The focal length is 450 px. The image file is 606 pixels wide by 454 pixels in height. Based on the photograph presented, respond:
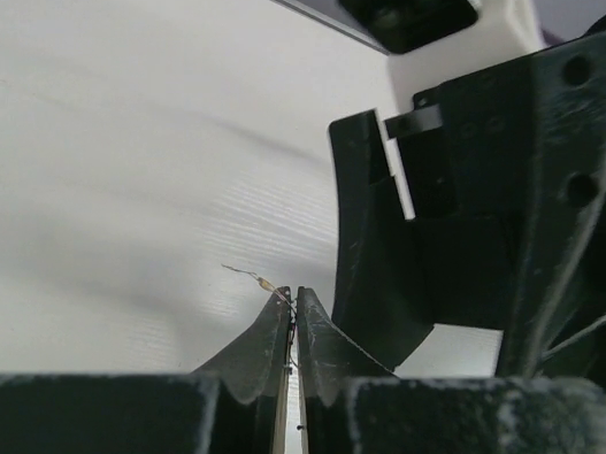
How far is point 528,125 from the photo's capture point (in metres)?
0.147

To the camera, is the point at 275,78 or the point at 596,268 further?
the point at 275,78

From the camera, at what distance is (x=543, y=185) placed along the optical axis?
12.8cm

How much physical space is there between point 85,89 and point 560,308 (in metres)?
0.356

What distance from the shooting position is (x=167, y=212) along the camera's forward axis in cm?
33.6

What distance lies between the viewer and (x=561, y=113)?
5.04 inches

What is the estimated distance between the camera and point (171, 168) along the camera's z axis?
0.353 metres

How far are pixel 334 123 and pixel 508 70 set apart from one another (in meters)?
0.070

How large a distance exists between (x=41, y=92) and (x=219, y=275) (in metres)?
0.190

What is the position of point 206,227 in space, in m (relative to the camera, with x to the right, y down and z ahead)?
(-0.074, 0.000, 0.344)

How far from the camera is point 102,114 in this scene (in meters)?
0.348

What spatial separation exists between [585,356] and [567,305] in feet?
0.067

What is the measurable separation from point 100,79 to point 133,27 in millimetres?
70

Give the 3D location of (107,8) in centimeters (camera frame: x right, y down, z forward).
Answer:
(-17.0, -19.0, 39.3)

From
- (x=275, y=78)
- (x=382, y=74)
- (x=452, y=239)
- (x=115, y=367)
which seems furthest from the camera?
(x=382, y=74)

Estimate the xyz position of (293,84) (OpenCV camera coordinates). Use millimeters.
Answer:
(-9, -141, 450)

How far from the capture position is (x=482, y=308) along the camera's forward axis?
180 millimetres

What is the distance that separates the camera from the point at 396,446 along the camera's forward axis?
31 mm

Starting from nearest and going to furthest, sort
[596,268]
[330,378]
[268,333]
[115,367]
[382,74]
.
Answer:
1. [330,378]
2. [268,333]
3. [596,268]
4. [115,367]
5. [382,74]

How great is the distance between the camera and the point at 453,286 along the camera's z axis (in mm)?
186

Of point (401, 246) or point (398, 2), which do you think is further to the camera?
point (401, 246)

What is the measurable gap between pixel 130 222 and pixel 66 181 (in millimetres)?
52
